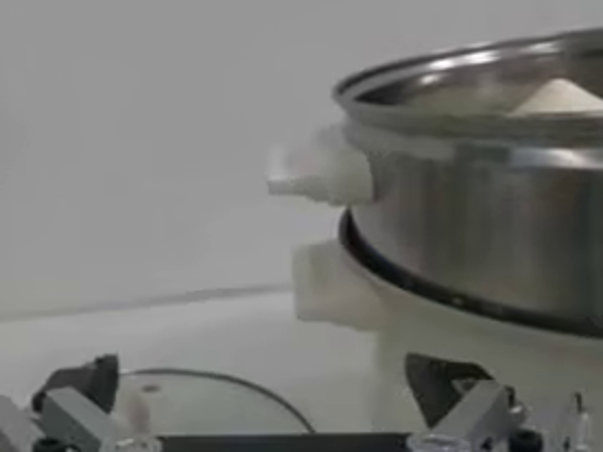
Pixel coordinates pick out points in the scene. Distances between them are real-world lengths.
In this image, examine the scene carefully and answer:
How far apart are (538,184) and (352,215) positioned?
12.5 centimetres

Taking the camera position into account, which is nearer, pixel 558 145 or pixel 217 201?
pixel 558 145

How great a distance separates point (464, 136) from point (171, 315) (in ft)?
1.517

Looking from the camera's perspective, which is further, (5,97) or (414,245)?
(5,97)

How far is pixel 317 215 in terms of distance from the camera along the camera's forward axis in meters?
0.679

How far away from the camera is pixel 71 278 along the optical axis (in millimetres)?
689

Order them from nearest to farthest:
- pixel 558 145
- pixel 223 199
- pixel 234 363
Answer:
1. pixel 558 145
2. pixel 234 363
3. pixel 223 199

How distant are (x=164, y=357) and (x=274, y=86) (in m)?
0.254

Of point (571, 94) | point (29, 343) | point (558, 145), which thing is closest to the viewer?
point (558, 145)

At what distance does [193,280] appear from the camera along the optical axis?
694 mm

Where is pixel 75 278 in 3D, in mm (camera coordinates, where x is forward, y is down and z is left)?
(689, 51, 223)

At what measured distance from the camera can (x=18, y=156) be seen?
2.135 ft

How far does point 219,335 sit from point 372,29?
11.63 inches

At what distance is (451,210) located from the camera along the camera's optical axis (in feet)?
0.865

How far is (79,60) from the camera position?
2.054ft

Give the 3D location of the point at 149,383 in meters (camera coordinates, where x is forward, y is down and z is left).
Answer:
(0.540, 0.119, 0.116)

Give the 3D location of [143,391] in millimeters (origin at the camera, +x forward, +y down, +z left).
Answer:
(523, 122, 117)

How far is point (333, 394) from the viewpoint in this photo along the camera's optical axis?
0.514 meters

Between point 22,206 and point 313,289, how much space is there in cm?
41.9

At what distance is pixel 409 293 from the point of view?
11.47 inches

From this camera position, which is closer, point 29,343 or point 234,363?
point 234,363

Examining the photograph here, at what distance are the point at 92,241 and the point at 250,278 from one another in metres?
0.156

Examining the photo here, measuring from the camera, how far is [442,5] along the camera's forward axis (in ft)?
2.047
